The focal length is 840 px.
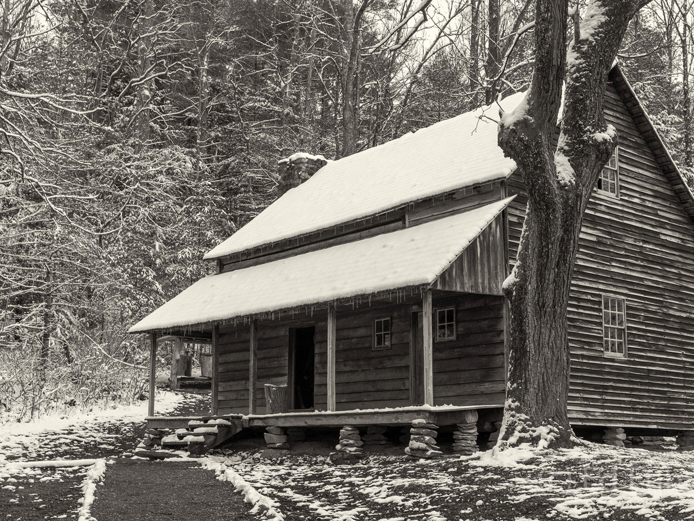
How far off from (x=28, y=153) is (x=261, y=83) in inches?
864

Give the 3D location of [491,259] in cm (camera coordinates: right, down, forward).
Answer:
(277, -1, 1596)

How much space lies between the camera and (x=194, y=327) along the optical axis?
809 inches

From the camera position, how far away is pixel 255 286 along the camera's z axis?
66.0ft

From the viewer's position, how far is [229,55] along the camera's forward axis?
38.9 metres

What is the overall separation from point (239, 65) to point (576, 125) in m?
27.8

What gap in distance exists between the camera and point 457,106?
36759 millimetres

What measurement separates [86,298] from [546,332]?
2033cm

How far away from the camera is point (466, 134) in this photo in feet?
68.2

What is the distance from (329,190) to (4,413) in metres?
10.6

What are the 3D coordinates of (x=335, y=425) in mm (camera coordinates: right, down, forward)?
(-227, 3274, 16597)

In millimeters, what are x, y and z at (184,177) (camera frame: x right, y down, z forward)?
(-6558, -3332, 33797)

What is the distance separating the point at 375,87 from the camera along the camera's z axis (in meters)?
37.9

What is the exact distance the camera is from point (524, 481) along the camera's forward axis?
10732mm

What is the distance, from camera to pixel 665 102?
111ft

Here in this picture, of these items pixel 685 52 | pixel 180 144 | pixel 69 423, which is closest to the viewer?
pixel 69 423

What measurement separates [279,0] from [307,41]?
236cm

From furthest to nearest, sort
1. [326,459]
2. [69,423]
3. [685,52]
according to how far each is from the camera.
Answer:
[685,52], [69,423], [326,459]

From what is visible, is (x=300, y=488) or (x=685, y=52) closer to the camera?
(x=300, y=488)

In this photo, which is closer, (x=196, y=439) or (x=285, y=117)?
(x=196, y=439)

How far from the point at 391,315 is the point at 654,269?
630 centimetres

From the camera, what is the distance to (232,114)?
39.2 m
